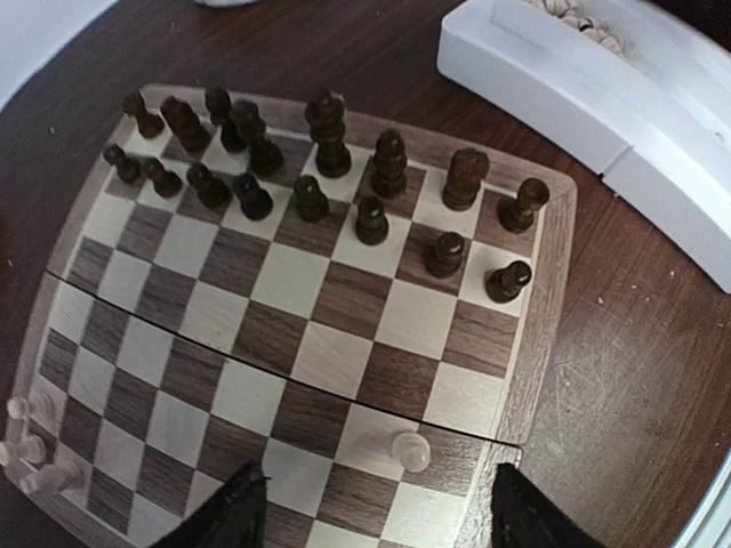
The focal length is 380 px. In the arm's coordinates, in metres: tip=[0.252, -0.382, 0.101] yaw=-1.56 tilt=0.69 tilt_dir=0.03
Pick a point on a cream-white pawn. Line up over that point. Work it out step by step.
Cream-white pawn: at (409, 448)
Where the gripper would land: (383, 447)
Error right in the picture: about 0.011 m
Error up in the picture: about 0.000 m
Picture right, in the arm's axes = (cos(yaw), sin(yaw)) = (cos(-1.56), sin(-1.56)) = (0.011, -1.000)
Picture up, in the arm's axes = (-sin(yaw), cos(yaw)) = (1.000, 0.011)
Move = error right * picture right + error up * picture up = 0.011 * (0.011, -1.000) + 0.000 * (1.000, 0.011) = (0.000, -0.011) m
Target = tip + move = (0.252, -0.382) + (0.000, -0.011) = (0.252, -0.393) m
Distance to move = sqrt(0.000^2 + (-0.011)^2) = 0.011 m
Lined up before moving (within 0.02 m)? 0.011 < 0.02, so yes
